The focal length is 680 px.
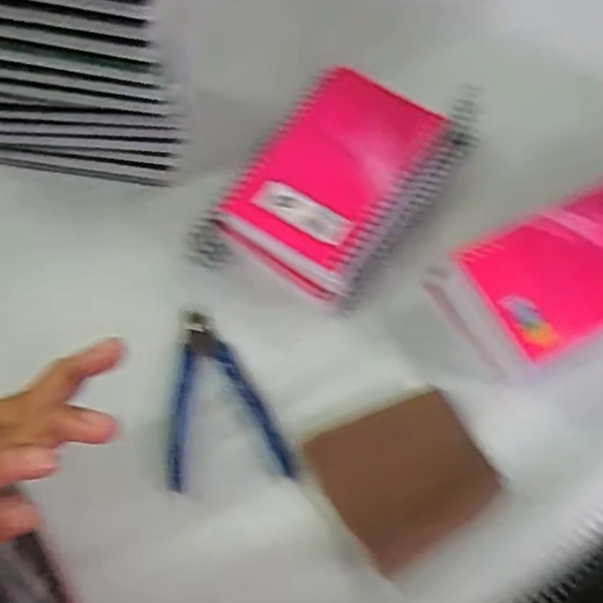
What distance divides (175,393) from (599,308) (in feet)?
0.815

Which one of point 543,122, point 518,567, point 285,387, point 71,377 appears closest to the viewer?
point 71,377

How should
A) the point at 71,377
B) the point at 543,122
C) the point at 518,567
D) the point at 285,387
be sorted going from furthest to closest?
the point at 543,122 > the point at 285,387 > the point at 518,567 > the point at 71,377

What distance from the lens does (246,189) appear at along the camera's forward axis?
1.382 feet

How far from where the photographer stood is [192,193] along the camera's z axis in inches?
18.73

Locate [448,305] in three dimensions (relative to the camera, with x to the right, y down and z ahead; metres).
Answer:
(0.091, 0.006, 0.439)

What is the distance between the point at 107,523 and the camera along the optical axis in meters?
0.359

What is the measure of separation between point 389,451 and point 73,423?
0.207 m

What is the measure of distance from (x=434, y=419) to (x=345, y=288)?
0.302 ft

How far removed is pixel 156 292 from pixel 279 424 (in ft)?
0.383

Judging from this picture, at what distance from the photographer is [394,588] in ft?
1.153

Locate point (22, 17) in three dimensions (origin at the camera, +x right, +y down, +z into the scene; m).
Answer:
(-0.142, -0.139, 0.367)

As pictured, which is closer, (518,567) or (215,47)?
(518,567)

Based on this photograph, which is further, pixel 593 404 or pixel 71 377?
pixel 593 404

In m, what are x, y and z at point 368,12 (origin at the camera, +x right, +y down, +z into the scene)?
(0.048, -0.207, 0.557)

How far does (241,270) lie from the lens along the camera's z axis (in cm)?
43.5

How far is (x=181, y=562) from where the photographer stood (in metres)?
0.356

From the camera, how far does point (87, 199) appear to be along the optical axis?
1.556 feet

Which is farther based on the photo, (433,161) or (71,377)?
(433,161)

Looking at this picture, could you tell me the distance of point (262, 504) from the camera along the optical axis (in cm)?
37.2

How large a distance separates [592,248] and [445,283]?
0.084 m

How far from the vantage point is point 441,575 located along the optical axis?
1.164 feet

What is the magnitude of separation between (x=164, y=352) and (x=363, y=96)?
0.651 ft
